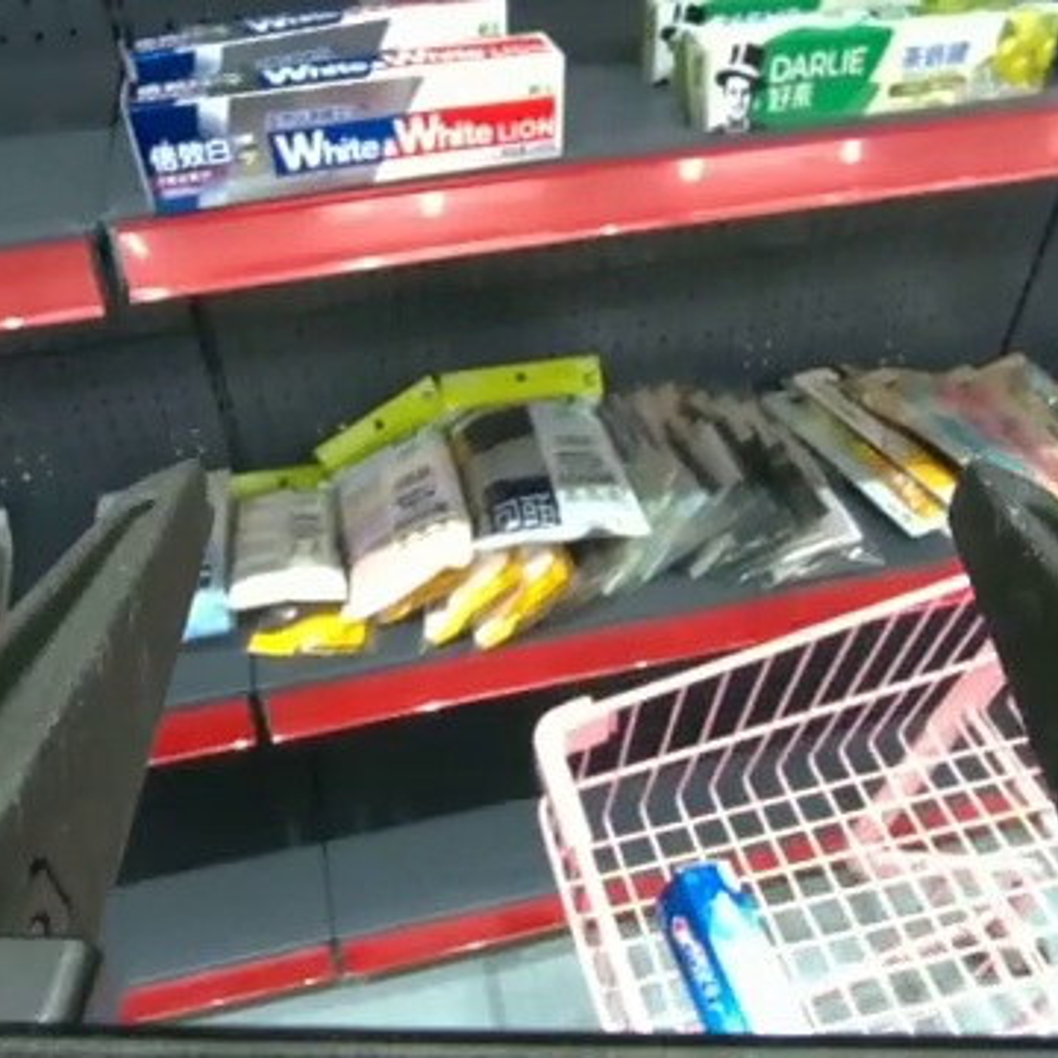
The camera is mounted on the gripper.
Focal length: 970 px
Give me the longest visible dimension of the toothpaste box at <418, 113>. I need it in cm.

23.5cm

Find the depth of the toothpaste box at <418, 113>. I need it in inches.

21.0in

